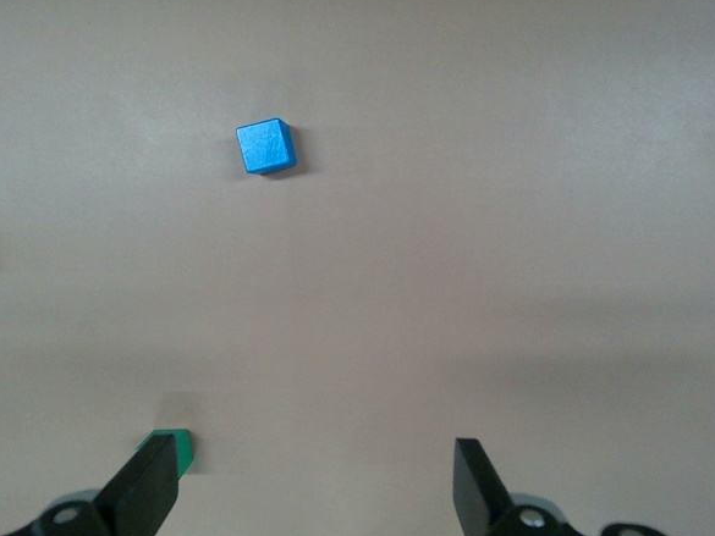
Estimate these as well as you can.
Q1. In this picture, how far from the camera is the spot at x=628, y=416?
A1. 22.9in

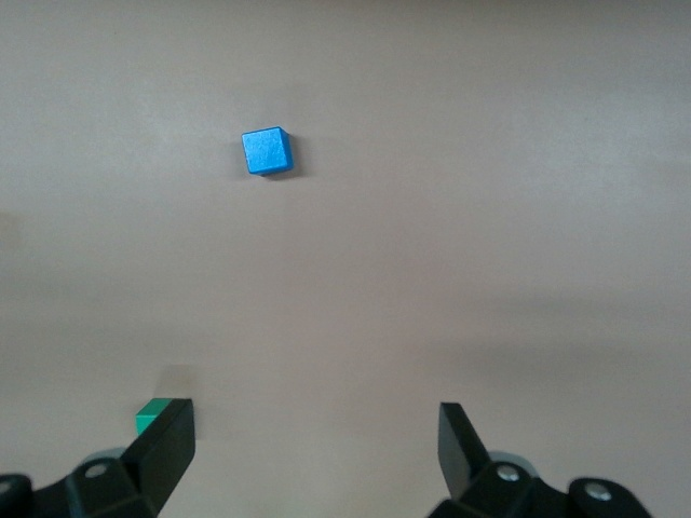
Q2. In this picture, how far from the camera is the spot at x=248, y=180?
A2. 22.0in

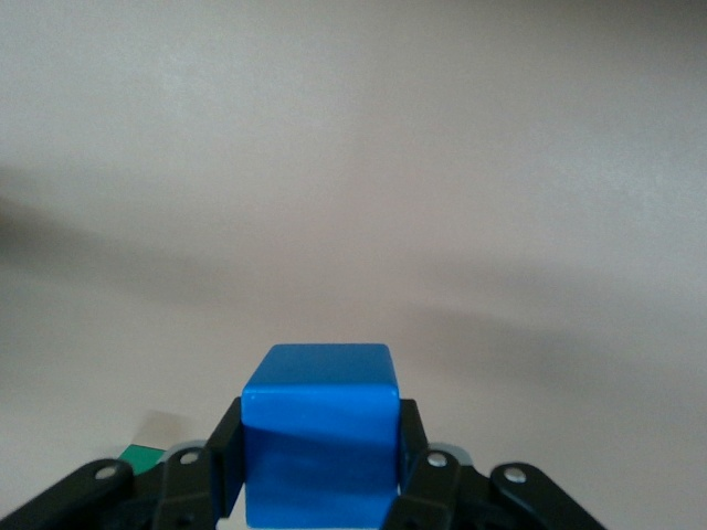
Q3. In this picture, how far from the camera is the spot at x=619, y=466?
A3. 19.2in

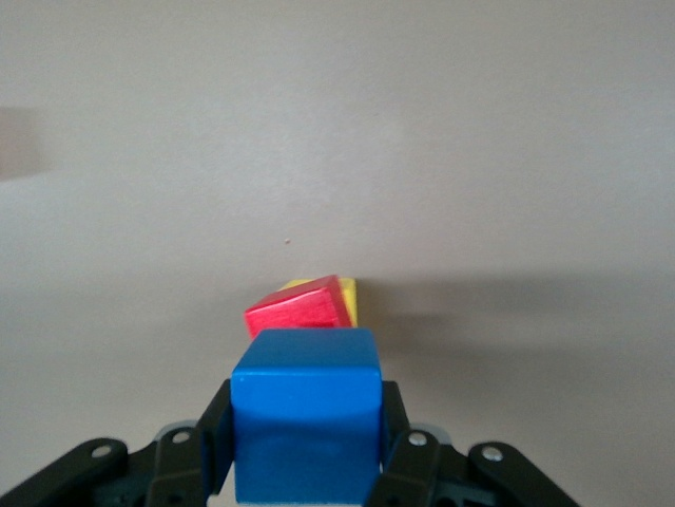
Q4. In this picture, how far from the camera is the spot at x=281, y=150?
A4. 12.1in

